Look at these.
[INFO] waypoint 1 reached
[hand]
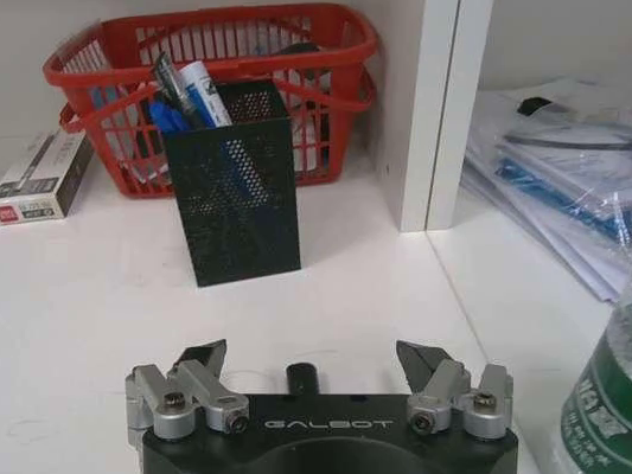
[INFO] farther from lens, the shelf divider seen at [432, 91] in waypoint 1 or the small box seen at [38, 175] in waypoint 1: The small box.
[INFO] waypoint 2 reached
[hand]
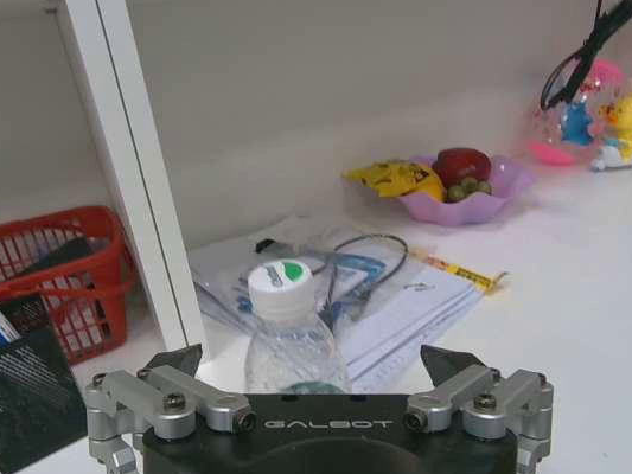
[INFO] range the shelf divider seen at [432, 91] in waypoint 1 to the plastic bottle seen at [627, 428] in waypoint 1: 0.203 m.
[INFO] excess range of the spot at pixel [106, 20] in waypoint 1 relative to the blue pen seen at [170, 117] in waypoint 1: 0.196 m.
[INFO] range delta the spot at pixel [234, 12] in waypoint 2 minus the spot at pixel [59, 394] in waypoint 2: 0.232 m.
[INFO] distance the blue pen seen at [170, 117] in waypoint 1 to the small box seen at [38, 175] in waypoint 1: 0.227 m.
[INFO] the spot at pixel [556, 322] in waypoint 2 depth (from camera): 0.459 m.
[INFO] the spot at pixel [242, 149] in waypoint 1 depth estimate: 0.257 m.
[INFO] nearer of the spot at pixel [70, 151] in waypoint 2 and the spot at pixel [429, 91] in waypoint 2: The spot at pixel [70, 151] in waypoint 2.
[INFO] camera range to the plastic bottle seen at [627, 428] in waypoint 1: 0.156 m.
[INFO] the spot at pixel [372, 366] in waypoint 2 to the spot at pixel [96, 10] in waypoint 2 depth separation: 0.105 m.
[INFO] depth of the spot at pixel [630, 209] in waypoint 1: 0.315 m.
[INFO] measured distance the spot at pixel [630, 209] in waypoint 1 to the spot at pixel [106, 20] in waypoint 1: 0.462 m.
